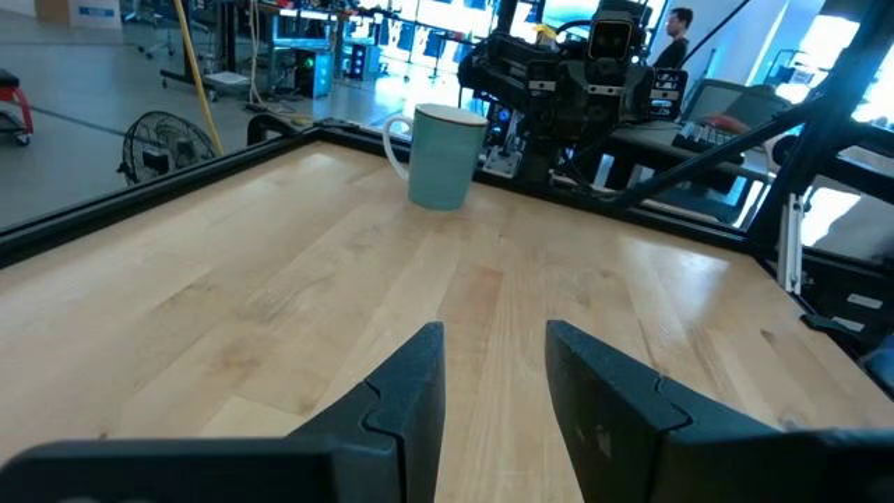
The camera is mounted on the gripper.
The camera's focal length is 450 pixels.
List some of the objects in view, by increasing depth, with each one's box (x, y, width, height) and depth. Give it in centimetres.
teal mug: [383, 103, 105, 108], 55.2 cm
black fan: [117, 112, 98, 72], 162.1 cm
office chair: [655, 78, 136, 146], 196.9 cm

